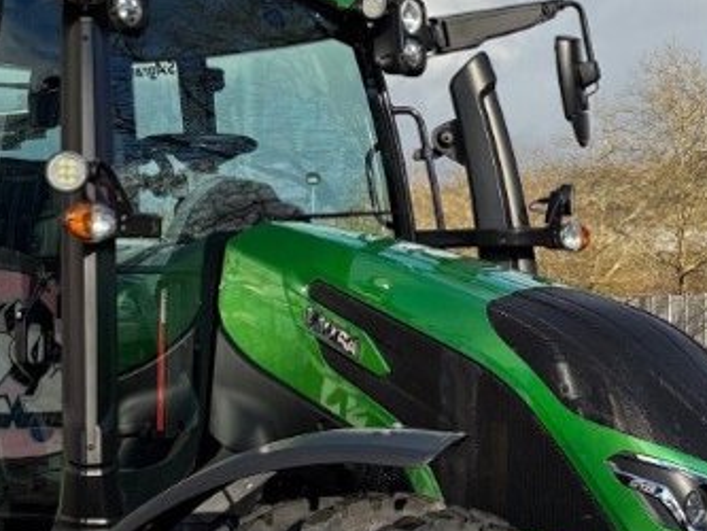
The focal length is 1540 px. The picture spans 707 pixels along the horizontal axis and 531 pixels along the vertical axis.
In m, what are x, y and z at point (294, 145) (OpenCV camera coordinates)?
(-0.16, -0.32, 4.10)

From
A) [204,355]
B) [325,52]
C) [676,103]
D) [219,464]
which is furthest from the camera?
[676,103]

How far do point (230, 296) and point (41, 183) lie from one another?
27.0 inches

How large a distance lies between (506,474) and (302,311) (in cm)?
60

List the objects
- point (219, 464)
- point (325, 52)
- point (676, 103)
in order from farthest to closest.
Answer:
point (676, 103) → point (325, 52) → point (219, 464)

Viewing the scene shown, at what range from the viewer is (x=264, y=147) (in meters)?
4.02

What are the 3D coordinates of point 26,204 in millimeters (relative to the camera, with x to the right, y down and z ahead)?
(-830, -154, 3915)

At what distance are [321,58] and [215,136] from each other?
0.55 meters

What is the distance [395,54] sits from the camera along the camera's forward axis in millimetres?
4375

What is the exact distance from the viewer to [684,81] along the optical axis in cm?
4926

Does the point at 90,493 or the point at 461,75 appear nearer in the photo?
the point at 90,493

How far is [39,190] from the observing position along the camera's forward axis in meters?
3.90

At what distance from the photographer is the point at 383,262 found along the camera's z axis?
3.47 meters

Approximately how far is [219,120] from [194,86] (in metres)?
0.11

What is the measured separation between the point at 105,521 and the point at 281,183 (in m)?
1.06

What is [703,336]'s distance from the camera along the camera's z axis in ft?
171

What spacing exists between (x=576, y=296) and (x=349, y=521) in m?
0.98

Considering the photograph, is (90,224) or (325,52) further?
(325,52)

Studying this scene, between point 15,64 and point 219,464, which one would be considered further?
point 15,64

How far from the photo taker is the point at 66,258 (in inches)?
135

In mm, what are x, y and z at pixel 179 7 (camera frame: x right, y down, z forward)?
(-444, -657, 3910)

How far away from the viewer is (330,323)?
133 inches

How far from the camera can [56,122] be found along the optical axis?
152 inches
